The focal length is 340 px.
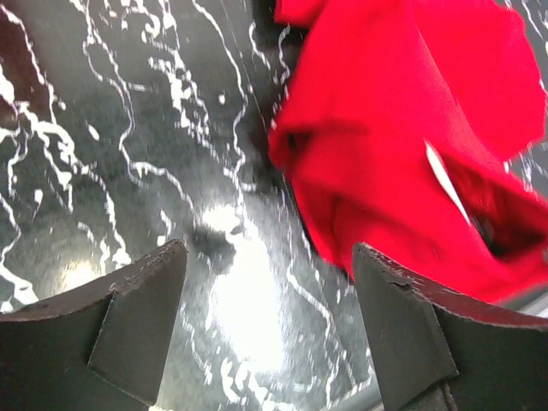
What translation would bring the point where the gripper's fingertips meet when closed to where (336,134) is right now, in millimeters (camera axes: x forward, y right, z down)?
(71, 42, -68)

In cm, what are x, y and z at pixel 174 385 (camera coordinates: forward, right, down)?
(26.1, -8.0, 13.9)

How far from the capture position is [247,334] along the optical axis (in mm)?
279

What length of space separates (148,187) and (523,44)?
315 mm

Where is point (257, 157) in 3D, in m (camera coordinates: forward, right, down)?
(0.287, -0.015, -0.043)

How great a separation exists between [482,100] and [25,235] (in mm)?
376

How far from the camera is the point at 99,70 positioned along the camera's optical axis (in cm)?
25.1

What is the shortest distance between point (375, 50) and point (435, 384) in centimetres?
19.0

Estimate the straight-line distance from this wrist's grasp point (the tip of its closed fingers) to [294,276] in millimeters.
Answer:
151

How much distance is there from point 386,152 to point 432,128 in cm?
2.9

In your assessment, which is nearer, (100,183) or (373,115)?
(373,115)

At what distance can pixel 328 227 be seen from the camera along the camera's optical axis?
0.286 m

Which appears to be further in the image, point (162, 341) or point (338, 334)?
point (338, 334)

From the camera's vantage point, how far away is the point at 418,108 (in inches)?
7.71

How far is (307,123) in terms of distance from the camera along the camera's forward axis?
0.225 meters

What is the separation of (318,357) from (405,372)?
0.224 meters

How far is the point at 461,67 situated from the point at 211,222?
24.5 cm

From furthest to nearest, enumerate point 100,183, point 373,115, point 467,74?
point 467,74 > point 100,183 > point 373,115

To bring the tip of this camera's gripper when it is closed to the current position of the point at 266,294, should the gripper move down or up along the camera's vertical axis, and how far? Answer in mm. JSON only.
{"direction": "down", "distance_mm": 55}

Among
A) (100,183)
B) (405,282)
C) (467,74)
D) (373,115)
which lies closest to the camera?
(405,282)

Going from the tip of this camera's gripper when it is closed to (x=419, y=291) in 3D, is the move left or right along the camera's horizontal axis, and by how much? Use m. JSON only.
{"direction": "right", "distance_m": 0.041}

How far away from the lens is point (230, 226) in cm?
27.8

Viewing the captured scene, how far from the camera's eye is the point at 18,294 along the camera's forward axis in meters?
0.231

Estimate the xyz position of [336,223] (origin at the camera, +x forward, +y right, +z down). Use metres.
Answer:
(0.275, 0.050, 0.013)

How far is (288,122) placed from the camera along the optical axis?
234 millimetres

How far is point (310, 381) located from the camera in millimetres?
296

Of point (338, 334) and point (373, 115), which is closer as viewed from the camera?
point (373, 115)
